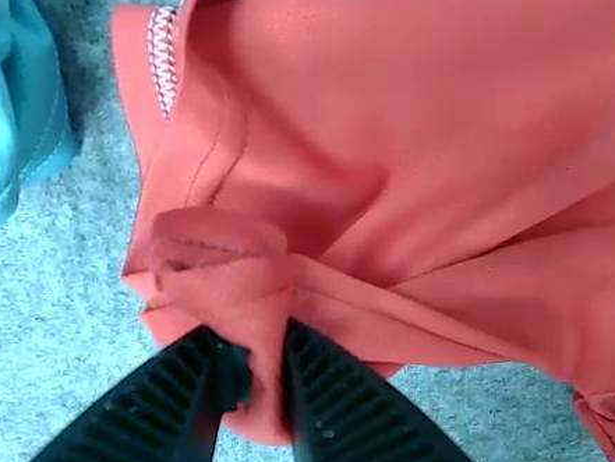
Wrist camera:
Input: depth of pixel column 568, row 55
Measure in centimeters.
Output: About 15.2 centimeters.
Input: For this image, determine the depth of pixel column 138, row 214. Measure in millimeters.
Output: About 173 millimeters.
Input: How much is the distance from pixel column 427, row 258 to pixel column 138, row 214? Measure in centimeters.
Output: About 8.0 centimeters.
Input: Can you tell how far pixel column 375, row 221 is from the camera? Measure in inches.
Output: About 6.6 inches.
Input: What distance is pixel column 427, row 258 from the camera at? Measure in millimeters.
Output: About 175 millimeters.
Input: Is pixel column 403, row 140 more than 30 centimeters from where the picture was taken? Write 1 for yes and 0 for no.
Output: 0
